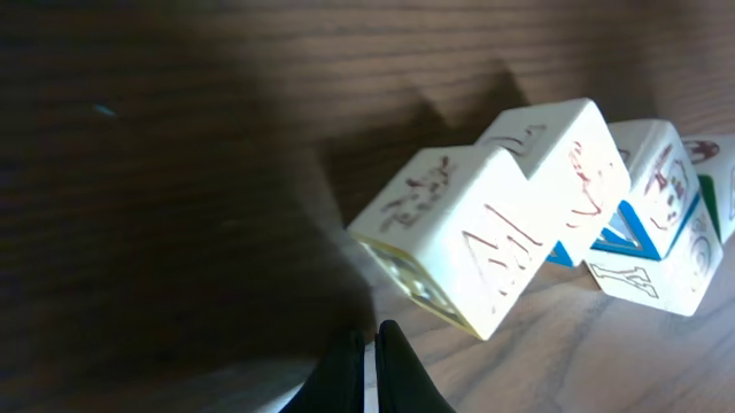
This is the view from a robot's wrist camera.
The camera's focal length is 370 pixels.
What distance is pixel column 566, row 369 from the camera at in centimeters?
14.6 centimeters.
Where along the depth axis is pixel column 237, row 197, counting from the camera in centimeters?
8.1 centimeters.
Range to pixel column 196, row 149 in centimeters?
7.6 centimeters.
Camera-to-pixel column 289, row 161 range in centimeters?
8.6 centimeters.
